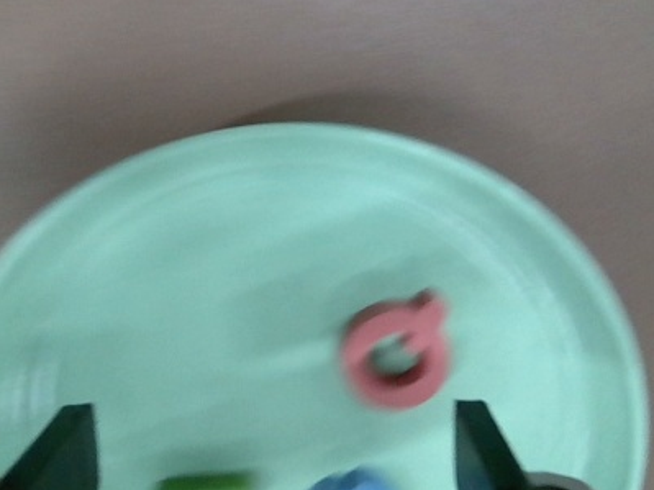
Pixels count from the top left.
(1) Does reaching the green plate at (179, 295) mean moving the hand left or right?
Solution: Left
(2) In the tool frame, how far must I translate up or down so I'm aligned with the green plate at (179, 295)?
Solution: Up: 2.5 centimeters
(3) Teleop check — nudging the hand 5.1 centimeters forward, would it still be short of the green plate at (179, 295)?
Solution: No
